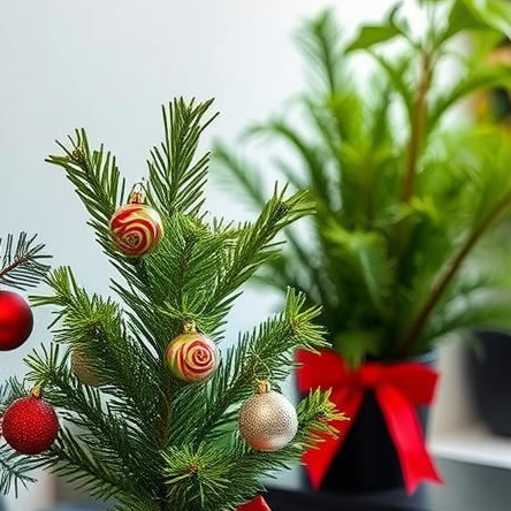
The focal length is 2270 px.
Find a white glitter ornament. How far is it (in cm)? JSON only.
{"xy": [267, 420], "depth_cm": 117.8}
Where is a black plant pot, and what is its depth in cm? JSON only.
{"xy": [370, 450], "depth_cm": 187.8}
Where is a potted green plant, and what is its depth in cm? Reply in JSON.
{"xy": [175, 477], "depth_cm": 119.4}
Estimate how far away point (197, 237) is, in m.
1.181
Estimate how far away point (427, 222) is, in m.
1.873
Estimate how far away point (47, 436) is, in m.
1.214
